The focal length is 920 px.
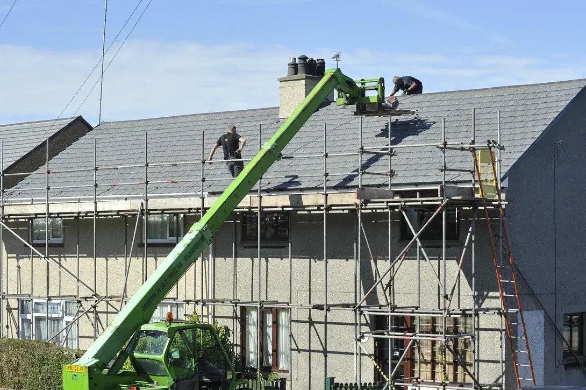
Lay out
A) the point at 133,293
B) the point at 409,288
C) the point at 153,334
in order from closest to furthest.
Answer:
the point at 153,334, the point at 409,288, the point at 133,293

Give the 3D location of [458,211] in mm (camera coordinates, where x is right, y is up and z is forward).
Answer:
(3210, -324, 17800)

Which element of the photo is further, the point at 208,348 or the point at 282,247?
the point at 282,247

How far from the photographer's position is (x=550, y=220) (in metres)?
18.9

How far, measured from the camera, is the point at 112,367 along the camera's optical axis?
14804 millimetres

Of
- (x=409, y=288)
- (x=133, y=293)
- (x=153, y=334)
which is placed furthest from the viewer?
(x=133, y=293)

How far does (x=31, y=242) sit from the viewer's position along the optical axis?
24.7 metres

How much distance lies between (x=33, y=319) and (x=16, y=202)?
330 cm

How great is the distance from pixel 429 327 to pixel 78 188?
10.7 metres

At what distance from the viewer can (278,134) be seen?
18799mm

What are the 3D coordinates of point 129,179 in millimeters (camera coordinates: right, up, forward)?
(-4260, 392, 23805)

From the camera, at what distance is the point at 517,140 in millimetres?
18452

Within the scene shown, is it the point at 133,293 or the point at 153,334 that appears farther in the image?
the point at 133,293

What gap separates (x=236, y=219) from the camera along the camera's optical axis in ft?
68.2

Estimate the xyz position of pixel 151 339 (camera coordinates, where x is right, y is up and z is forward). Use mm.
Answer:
(-2333, -2372, 15058)

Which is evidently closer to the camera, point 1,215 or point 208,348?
point 208,348

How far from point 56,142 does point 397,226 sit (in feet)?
53.5

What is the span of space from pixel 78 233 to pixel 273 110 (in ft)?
20.8

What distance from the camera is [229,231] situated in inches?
829

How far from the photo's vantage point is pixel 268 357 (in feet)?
66.6

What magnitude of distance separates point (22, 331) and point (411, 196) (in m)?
12.2

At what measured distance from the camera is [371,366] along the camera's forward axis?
61.2ft

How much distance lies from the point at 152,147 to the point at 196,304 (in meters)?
6.23
